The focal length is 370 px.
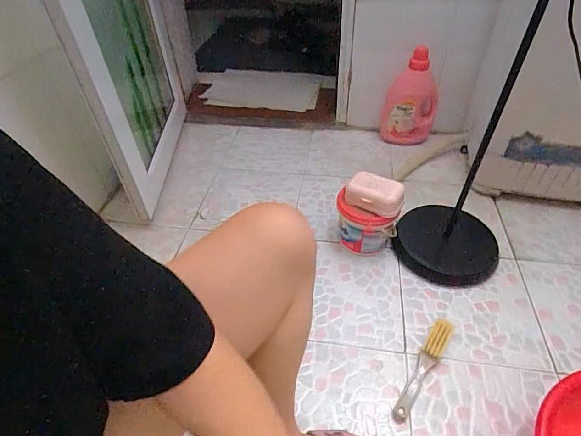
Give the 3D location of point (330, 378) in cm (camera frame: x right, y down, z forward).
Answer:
(8.1, 32.5, 74.3)

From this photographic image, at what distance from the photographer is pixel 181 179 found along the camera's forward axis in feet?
3.86

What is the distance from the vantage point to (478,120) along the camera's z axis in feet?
3.95

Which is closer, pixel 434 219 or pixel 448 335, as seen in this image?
pixel 448 335

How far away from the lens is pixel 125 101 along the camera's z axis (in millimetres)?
918

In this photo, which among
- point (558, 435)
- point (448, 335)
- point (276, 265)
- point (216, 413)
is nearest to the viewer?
point (216, 413)

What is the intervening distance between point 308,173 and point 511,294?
671 millimetres

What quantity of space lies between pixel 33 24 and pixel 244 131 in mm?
776

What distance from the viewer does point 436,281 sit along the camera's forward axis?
2.987 feet

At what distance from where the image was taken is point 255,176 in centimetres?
119.4

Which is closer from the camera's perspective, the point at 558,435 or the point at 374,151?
the point at 558,435

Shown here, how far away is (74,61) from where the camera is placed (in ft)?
2.27

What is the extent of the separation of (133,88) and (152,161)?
0.641 feet

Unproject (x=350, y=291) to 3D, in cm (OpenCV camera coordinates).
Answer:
(14.7, 18.0, 90.0)

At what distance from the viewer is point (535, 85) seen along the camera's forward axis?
76.3 centimetres

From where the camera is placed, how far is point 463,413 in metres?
0.69

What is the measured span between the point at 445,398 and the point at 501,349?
0.574 feet

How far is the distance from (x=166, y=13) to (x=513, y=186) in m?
1.11

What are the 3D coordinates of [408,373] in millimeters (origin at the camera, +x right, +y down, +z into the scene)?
(239, 315, 742)

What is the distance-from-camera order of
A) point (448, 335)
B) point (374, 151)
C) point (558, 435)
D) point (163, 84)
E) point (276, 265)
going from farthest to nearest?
1. point (374, 151)
2. point (163, 84)
3. point (448, 335)
4. point (558, 435)
5. point (276, 265)

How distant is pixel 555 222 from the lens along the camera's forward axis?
1.01 metres

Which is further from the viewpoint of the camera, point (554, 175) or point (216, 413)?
point (554, 175)

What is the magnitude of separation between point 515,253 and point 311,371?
0.62 m
